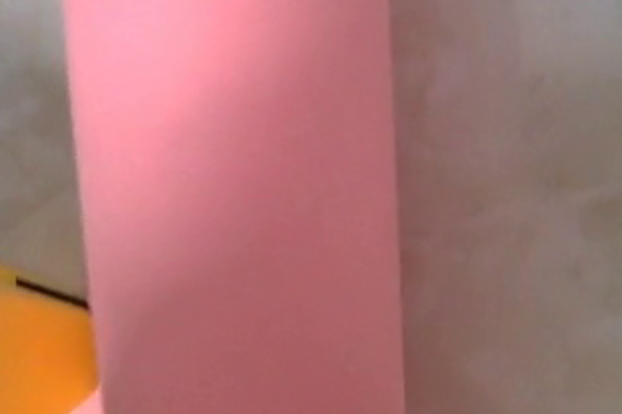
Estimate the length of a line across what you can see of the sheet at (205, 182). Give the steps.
Real size ≈ 3.8 cm
Edges: (80, 189), (396, 173)
Size in the image = sqrt((396 - 80)^2 + (189 - 173)^2) = 316 px
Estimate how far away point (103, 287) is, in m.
0.096
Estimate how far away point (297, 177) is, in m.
0.086
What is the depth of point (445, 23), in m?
0.133
